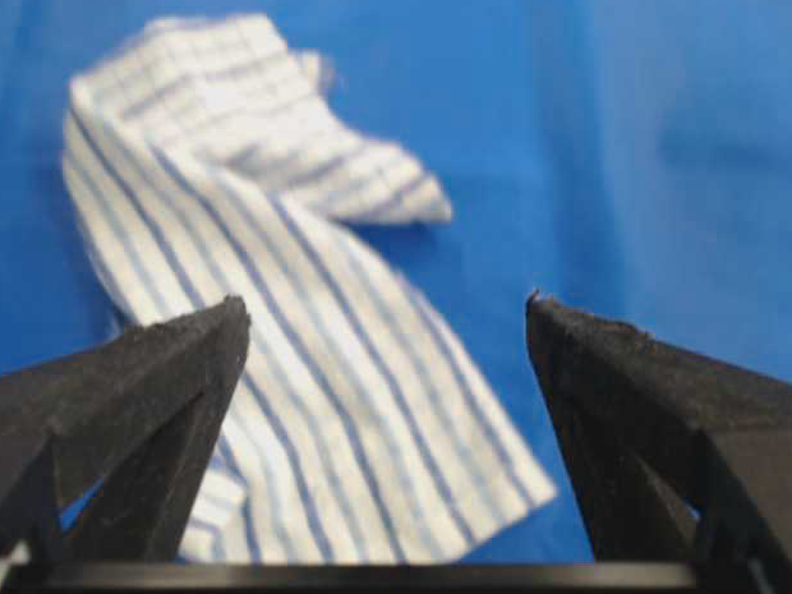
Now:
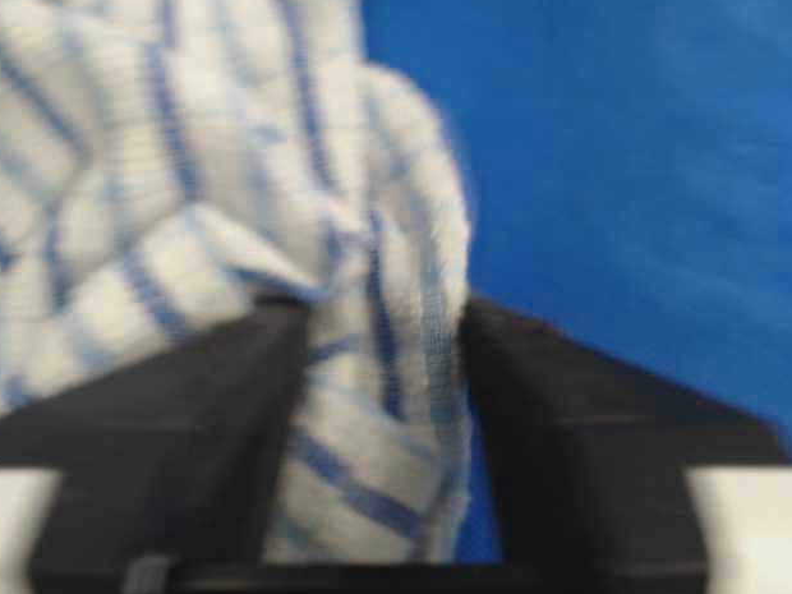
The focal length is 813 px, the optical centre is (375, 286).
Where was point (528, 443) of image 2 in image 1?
on the gripper
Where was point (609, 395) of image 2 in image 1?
on the gripper
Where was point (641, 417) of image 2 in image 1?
on the gripper
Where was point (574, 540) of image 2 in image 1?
on the gripper
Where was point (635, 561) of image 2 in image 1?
on the gripper
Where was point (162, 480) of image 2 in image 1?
on the gripper
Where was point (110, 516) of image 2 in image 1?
on the gripper
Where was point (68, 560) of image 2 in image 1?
on the gripper
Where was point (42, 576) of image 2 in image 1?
on the gripper
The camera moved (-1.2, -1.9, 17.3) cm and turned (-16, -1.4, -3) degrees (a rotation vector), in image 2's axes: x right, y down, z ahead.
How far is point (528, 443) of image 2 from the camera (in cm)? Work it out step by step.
Same point in image 1: it moves with the camera, so can't triangulate
Depth by eye ~ 11.1 cm
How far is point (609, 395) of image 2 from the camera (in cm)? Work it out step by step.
Same point in image 1: it moves with the camera, so can't triangulate
Depth by eye ~ 10.2 cm
